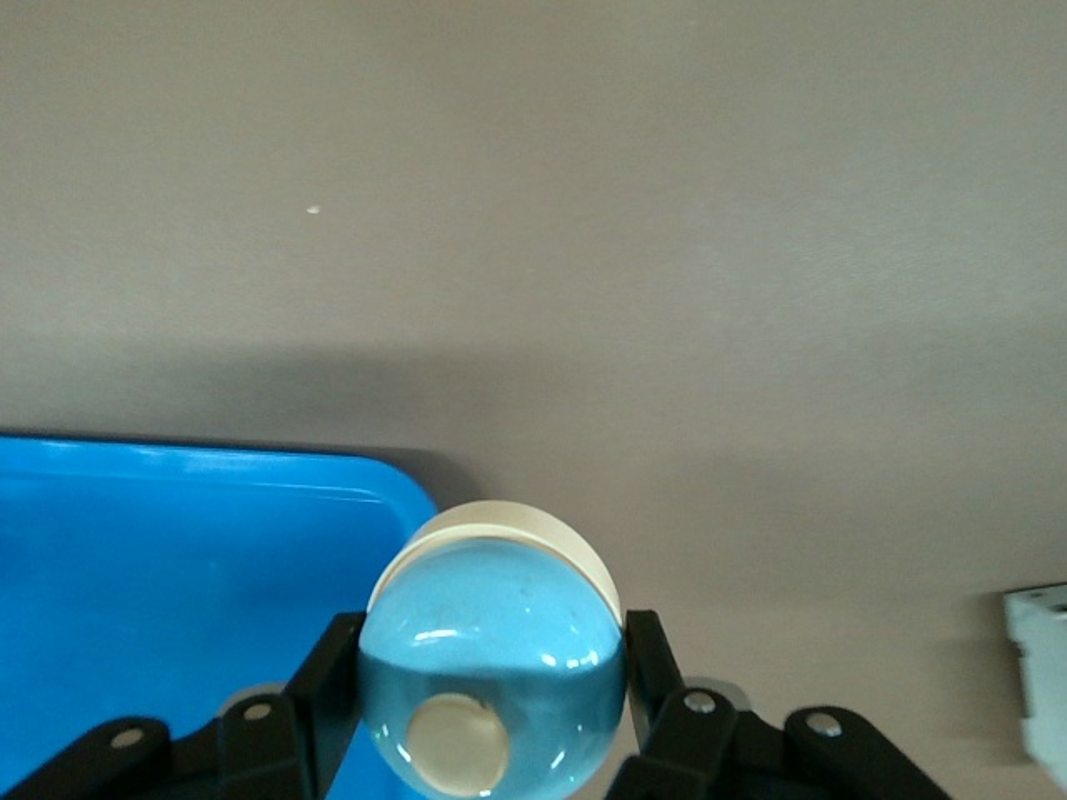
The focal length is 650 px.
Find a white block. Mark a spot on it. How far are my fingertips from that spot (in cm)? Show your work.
Where the fingertips would meet: pixel (495, 637), depth: about 16.4 cm
White block: pixel (1041, 675), depth: about 25.6 cm
Forward = object depth - fingertip depth = 25.6 - 16.4 = 9.2 cm
Right of the fingertips: about 21.2 cm
Down from the fingertips: about 5.0 cm
Total distance = sqrt(forward^2 + right^2 + down^2) = sqrt(9.2^2 + 21.2^2 + 5.0^2) = 23.6 cm
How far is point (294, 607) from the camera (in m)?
0.293
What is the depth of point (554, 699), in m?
0.123
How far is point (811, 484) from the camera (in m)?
0.275
